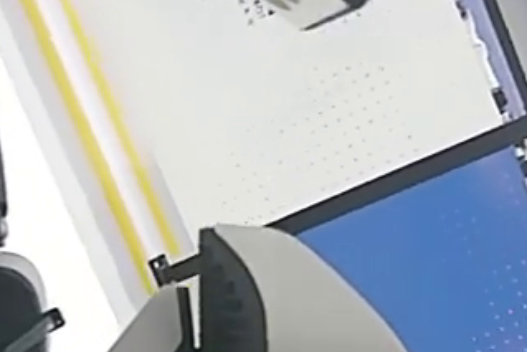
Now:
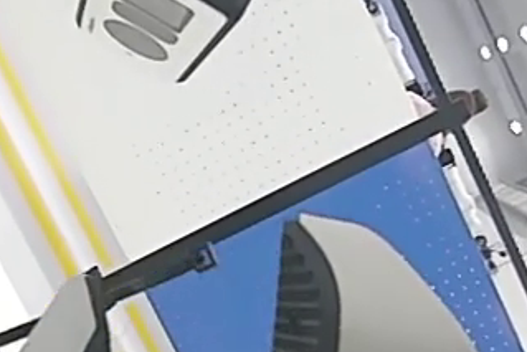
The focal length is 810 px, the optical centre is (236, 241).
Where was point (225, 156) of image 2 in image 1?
[299, 150]
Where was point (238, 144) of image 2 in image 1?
[314, 139]
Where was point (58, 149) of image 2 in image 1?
[134, 133]
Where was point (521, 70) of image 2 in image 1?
out of view
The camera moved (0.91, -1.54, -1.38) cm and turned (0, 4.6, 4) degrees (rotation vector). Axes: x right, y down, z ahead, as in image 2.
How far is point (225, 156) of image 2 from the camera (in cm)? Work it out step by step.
In image 1: (299, 150)
Lens distortion: small
Without the rotation = (299, 150) rotated by (0, -4.6, -4) degrees = (227, 148)
Parallax in y = 148 - 156 = -8 px, too small to triangulate
Depth: about 191.3 cm
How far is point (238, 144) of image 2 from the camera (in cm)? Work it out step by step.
In image 1: (314, 139)
Lens distortion: small
Without the rotation = (314, 139) rotated by (0, -4.6, -4) degrees = (242, 137)
Parallax in y = 137 - 144 = -7 px, too small to triangulate
Depth: about 190.3 cm
